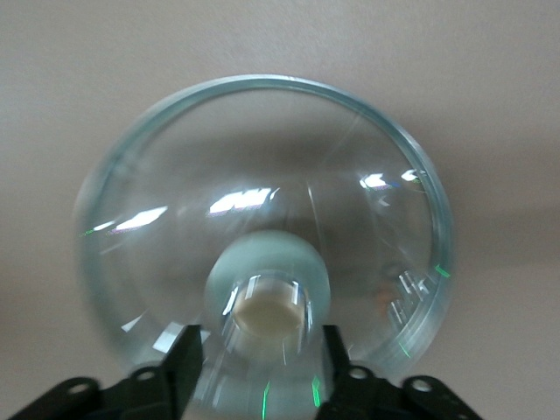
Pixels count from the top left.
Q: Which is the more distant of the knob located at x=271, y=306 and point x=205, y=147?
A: point x=205, y=147
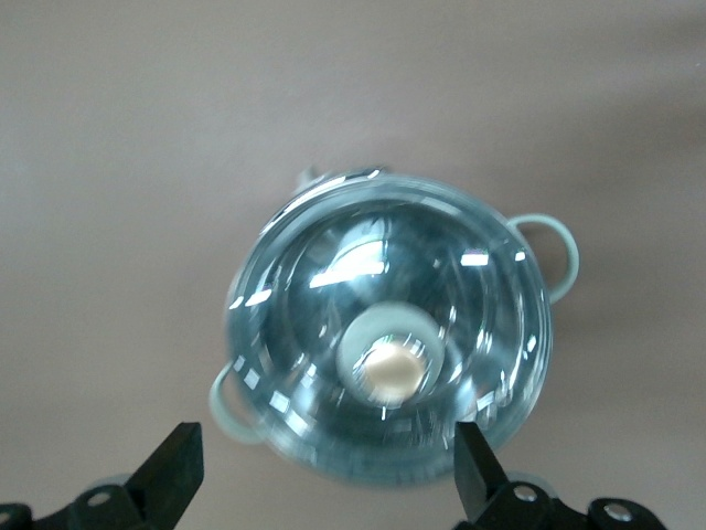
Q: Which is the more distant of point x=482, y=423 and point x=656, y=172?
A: point x=656, y=172
